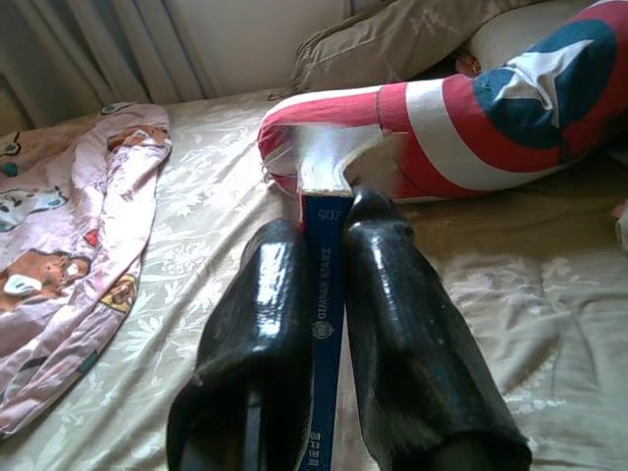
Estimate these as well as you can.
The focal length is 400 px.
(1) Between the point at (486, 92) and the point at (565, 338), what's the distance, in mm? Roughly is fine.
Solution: 379
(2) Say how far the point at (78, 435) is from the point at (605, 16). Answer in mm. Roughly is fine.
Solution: 960
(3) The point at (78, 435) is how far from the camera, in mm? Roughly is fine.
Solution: 484
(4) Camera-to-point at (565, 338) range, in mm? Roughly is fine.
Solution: 481
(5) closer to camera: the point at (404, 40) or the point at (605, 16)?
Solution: point at (605, 16)
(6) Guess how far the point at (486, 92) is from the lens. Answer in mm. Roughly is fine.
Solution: 611
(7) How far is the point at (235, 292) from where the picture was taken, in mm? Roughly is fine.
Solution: 68
